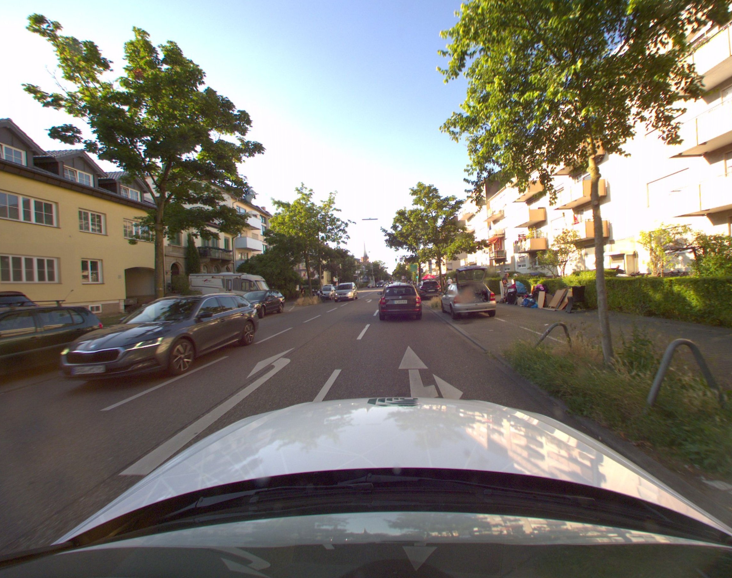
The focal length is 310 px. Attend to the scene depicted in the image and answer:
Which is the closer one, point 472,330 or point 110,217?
point 472,330

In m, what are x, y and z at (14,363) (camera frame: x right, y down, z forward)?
(-6.58, 1.37, 6.38)

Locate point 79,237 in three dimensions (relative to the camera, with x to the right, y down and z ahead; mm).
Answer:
(-16816, -3044, 19528)

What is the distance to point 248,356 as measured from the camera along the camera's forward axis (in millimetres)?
7164

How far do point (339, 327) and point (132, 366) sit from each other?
6087 mm

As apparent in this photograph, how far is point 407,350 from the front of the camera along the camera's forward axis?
6.83 metres

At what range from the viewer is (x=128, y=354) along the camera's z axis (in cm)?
578

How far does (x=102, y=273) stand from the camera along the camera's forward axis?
2090 centimetres

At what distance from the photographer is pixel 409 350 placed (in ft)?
22.4

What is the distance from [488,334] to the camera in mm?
8040

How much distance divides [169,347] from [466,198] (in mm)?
6323

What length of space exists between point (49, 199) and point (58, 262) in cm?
340

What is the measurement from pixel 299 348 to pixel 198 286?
23.6 meters

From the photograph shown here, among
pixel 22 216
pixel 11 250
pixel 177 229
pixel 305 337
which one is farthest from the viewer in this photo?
pixel 22 216

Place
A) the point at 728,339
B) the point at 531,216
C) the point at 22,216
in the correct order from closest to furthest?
the point at 728,339 < the point at 22,216 < the point at 531,216

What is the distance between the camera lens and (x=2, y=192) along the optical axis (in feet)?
53.0

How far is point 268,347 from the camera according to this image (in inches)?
311

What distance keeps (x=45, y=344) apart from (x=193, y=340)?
3158 mm

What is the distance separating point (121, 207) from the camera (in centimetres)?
2242

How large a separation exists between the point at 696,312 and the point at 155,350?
11427 mm

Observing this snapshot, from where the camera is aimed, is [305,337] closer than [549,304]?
Yes

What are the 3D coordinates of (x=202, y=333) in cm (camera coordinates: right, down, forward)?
(-346, 92, 690)

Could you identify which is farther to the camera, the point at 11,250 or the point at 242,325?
the point at 11,250
